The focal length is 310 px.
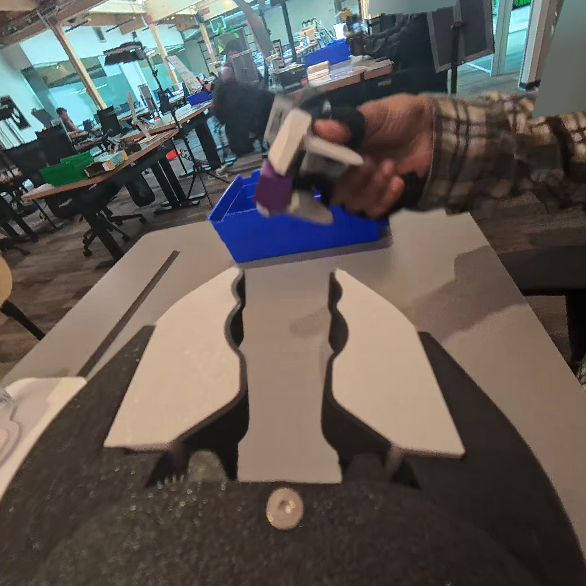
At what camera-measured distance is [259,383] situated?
356 millimetres

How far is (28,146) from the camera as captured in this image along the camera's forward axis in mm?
2861

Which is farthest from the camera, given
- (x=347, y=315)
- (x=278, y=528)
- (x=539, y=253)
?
(x=539, y=253)

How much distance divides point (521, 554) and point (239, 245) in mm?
538

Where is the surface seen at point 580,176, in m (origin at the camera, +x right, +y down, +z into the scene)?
(0.276, -0.111, 0.303)

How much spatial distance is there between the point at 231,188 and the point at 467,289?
469 mm

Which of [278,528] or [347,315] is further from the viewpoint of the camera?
[347,315]

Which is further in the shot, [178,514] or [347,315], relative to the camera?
[347,315]

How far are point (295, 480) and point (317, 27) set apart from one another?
622.0 centimetres

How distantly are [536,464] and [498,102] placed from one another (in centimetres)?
32.8

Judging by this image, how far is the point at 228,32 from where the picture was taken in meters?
4.726

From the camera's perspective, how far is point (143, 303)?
1.848 ft

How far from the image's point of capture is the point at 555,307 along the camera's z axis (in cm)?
120.5

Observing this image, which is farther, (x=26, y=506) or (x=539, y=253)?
(x=539, y=253)

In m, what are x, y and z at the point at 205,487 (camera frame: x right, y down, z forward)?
(-0.015, 0.033, 0.051)

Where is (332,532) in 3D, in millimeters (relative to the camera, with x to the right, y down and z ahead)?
(6, 36, 47)

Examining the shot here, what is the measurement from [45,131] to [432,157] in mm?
4281

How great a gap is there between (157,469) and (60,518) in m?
0.015

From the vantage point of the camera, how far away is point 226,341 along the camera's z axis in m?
0.087

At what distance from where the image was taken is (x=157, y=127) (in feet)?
9.922

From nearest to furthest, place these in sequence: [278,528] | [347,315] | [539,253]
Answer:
[278,528]
[347,315]
[539,253]

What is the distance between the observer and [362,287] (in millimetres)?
114

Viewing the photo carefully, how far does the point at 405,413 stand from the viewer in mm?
69
